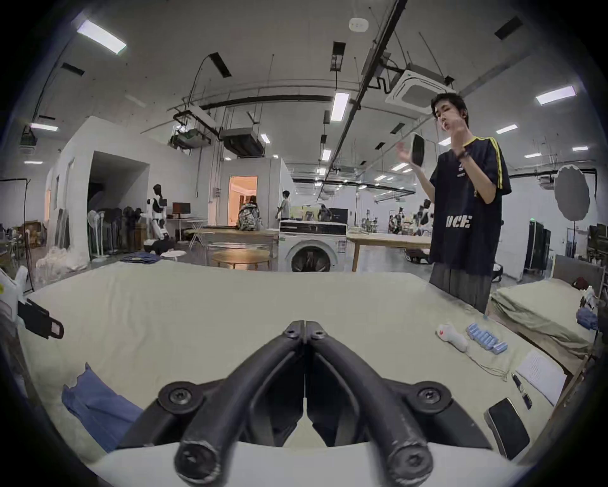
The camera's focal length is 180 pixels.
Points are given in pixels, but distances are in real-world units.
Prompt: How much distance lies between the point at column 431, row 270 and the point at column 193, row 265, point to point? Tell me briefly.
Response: approx 4.24 metres

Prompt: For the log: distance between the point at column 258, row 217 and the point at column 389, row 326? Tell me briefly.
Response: Around 1.57 metres.

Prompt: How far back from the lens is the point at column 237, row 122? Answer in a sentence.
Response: Its depth is about 6.00 metres.

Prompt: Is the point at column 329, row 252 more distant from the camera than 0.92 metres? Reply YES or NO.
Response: YES

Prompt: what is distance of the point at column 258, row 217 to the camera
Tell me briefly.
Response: Roughly 1.78 metres from the viewpoint.

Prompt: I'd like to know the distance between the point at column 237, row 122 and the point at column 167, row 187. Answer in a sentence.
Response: That's roughly 3.94 metres.

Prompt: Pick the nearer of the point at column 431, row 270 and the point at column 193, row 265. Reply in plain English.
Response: The point at column 193, row 265, by the look of it.

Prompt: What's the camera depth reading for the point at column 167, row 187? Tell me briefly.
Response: Roughly 4.27 metres.

